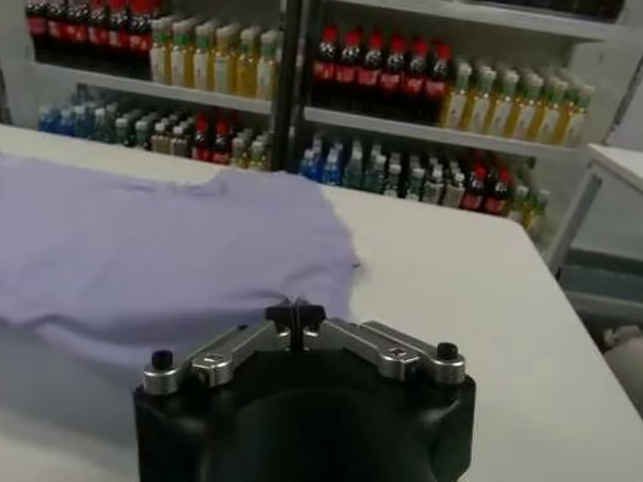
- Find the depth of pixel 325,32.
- I'd estimate 137.1 cm.
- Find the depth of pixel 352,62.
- I'd estimate 138.4 cm.
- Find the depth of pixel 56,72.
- I'd estimate 146.0 cm.
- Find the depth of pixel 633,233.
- I'd estimate 219.9 cm.
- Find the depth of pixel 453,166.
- I'd estimate 159.0 cm.
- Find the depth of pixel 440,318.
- I'd estimate 45.3 cm.
